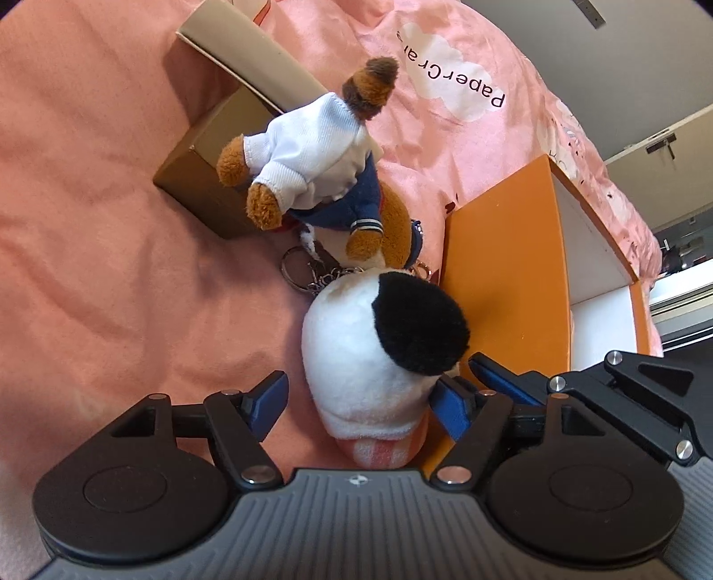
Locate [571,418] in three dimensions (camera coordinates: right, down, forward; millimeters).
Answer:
(60, 34, 76)

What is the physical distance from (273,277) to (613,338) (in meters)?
0.353

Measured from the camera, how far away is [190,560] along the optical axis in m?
0.035

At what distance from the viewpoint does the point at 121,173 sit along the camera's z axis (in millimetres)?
101

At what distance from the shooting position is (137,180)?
0.110 meters

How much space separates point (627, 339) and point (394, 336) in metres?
0.319

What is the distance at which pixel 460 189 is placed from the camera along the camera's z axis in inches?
12.33

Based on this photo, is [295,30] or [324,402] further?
[295,30]

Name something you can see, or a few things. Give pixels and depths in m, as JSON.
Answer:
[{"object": "open cardboard box", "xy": [210, 196], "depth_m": 0.132}, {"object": "orange box", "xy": [504, 268], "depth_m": 0.196}]

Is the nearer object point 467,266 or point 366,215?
point 366,215

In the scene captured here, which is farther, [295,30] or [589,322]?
[589,322]

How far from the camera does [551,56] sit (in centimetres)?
105.3

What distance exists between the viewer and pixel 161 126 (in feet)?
0.401

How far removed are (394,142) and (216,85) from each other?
6.00 inches

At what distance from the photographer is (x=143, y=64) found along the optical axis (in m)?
0.099

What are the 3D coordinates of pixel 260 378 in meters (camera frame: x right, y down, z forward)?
(-0.046, 0.036, 0.142)

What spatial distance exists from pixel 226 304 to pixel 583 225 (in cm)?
28.6

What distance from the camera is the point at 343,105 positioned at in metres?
0.092
